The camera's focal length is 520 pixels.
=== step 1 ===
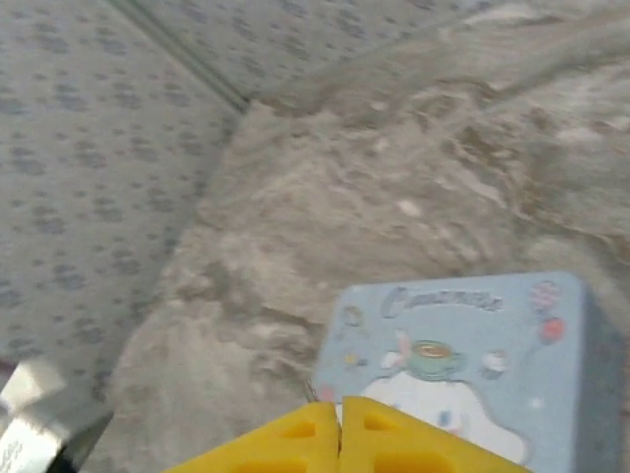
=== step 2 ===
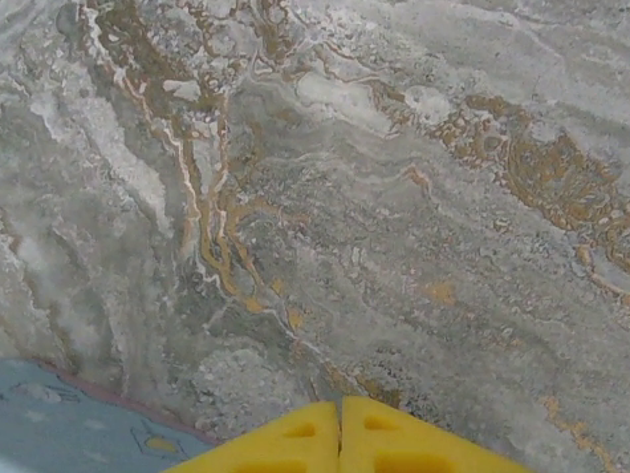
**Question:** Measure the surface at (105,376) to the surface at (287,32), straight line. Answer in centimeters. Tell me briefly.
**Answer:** ~14.2 cm

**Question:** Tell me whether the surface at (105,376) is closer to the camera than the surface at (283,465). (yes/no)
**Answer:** no

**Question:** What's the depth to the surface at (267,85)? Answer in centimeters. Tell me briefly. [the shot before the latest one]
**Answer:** Roughly 90.8 cm.

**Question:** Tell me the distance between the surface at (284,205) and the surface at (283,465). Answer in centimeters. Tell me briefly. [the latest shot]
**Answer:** About 11.8 cm.

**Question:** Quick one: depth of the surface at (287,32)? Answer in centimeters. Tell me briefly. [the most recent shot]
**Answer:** That's 19.7 cm.

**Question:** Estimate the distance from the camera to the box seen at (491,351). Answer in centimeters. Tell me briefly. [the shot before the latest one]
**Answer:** That's 27.1 cm.

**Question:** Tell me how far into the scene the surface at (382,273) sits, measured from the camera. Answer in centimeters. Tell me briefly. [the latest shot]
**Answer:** Its depth is about 17.0 cm.

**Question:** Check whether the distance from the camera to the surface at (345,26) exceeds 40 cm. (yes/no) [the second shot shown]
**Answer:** no

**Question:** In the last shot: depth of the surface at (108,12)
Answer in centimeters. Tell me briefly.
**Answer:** I'd say 21.6 cm.

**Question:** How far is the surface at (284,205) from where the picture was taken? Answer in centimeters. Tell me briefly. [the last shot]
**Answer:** It's roughly 18.2 cm from the lens.

